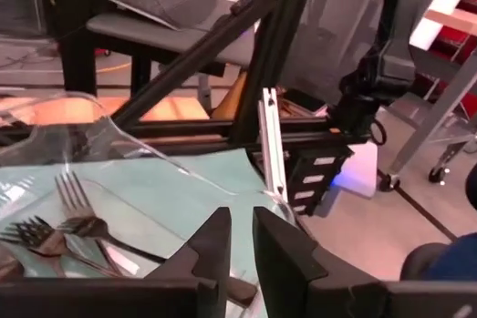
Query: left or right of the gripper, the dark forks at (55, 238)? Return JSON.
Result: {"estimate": "left"}
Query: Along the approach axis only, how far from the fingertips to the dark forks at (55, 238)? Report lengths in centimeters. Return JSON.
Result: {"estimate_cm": 13.7}
